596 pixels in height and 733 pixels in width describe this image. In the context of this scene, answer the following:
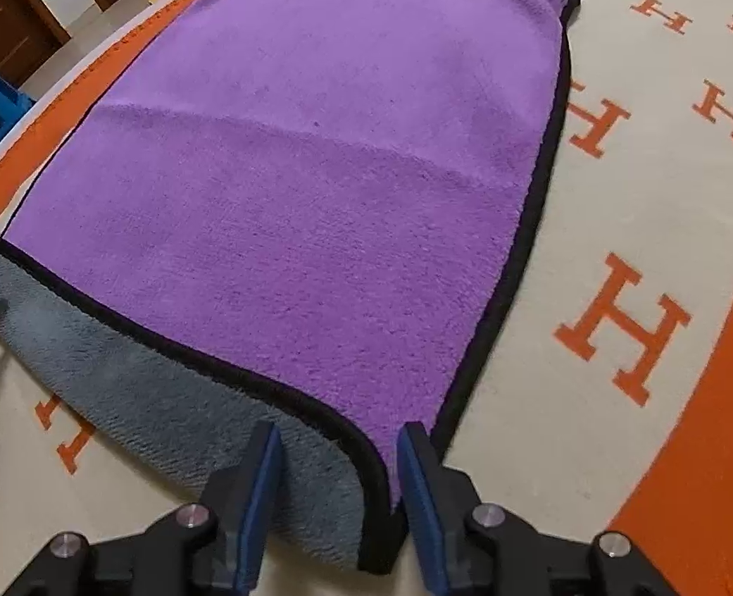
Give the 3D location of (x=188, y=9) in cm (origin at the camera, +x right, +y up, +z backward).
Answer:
(-13.7, 23.5, -26.8)

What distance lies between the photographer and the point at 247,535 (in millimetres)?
72

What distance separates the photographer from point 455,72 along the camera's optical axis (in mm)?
191

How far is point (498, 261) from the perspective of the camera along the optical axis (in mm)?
153

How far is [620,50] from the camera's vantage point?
7.77 inches

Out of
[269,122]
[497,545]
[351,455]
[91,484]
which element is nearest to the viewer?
[497,545]

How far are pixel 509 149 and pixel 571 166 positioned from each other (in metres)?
0.030

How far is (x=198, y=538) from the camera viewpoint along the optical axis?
2.65 inches

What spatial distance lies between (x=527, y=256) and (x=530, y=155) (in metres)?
0.048

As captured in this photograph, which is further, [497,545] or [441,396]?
[441,396]

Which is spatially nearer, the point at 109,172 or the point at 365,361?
the point at 365,361

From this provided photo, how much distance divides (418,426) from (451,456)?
0.030 meters

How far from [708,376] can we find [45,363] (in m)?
0.286

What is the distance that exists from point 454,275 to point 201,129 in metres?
0.152

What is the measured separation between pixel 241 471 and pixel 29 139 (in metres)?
0.344

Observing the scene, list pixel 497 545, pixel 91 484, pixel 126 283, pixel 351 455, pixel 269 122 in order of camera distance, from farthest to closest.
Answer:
pixel 269 122
pixel 126 283
pixel 91 484
pixel 351 455
pixel 497 545

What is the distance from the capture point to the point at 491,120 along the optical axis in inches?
6.95

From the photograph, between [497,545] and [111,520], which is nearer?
[497,545]

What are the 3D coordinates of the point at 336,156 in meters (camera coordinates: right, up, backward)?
(-0.013, 0.062, -0.181)

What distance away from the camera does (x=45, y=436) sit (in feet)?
0.511

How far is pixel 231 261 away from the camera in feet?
0.556

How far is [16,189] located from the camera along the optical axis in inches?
9.21

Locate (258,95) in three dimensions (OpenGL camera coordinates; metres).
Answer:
(-0.056, 0.109, -0.207)
